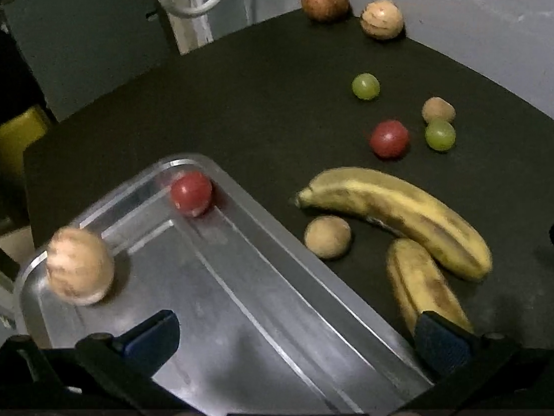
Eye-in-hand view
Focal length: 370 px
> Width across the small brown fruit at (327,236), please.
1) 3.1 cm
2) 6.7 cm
1
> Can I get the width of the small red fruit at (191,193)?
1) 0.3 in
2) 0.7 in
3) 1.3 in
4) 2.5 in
3
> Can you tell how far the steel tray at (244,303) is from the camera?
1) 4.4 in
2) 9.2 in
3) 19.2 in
2
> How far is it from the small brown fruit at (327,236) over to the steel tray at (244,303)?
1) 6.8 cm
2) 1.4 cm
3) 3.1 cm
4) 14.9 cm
1
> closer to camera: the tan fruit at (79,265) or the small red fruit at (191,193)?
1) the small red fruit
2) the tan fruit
2
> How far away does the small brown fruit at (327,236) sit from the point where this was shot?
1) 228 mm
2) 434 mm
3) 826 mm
1
